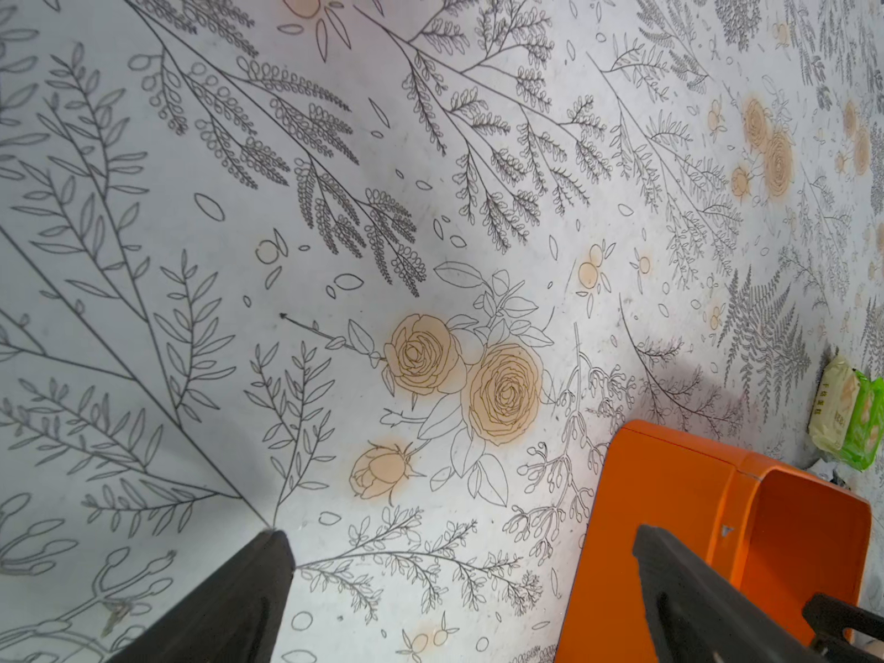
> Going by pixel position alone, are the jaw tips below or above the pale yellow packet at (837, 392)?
Below
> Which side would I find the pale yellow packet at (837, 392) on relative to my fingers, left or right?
Right
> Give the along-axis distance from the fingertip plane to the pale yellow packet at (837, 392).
7.8 inches
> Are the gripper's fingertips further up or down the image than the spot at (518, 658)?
Up
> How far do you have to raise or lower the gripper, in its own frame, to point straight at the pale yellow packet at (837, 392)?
3.8 inches down
